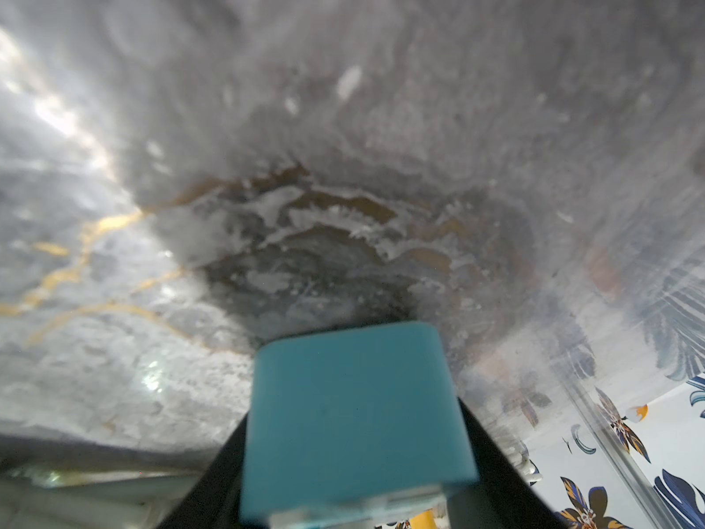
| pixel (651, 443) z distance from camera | 54.4 centimetres. |
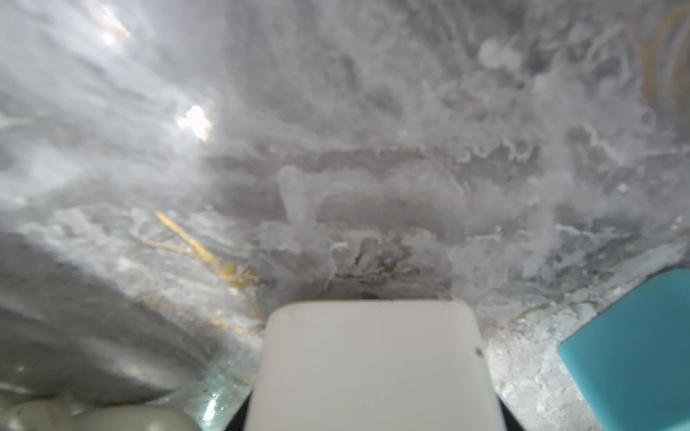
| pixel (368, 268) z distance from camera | 7.4 centimetres. |
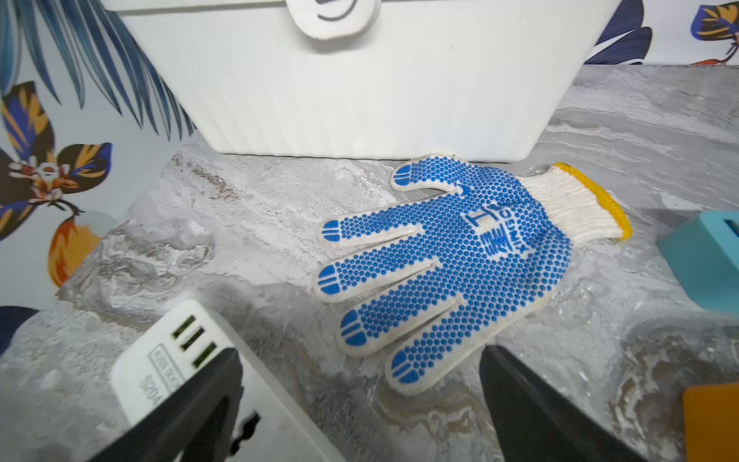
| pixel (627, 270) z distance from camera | 17.4 centimetres. |
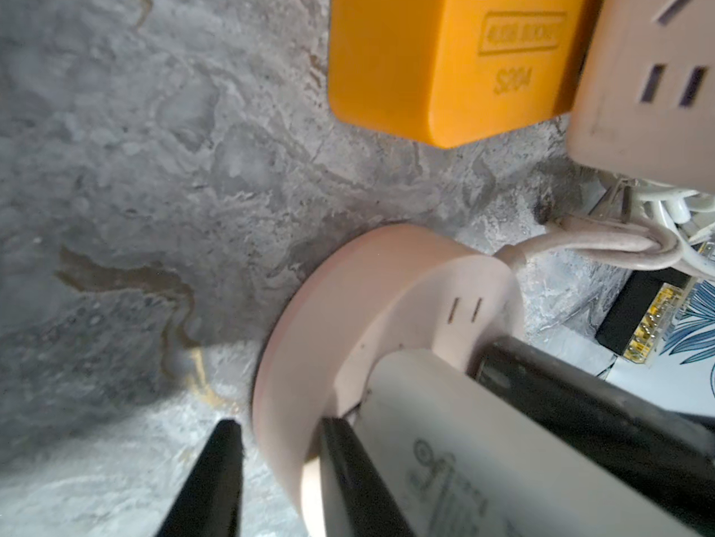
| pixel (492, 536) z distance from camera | 8.9 centimetres. |
